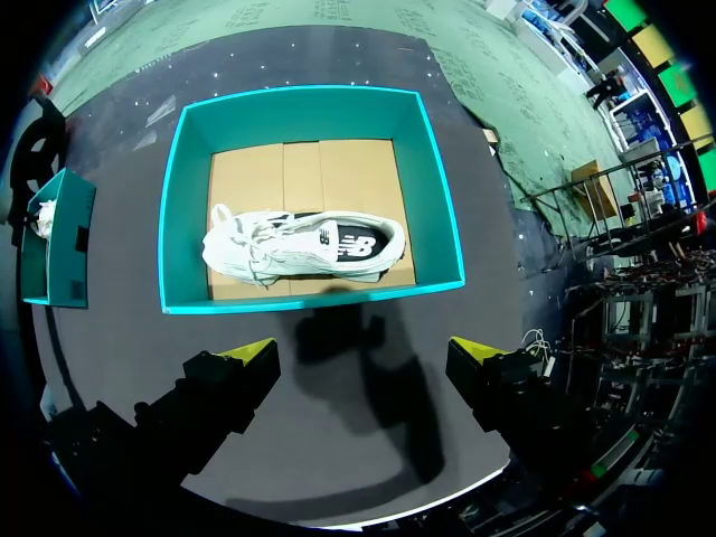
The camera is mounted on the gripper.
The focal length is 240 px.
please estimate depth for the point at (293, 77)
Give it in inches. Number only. 49.3
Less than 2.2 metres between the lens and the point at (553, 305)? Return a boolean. True
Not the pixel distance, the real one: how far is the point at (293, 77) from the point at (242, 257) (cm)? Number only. 162.0
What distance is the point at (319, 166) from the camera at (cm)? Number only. 39.4
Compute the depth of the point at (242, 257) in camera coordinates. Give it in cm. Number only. 28.1
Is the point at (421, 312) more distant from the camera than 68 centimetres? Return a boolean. False
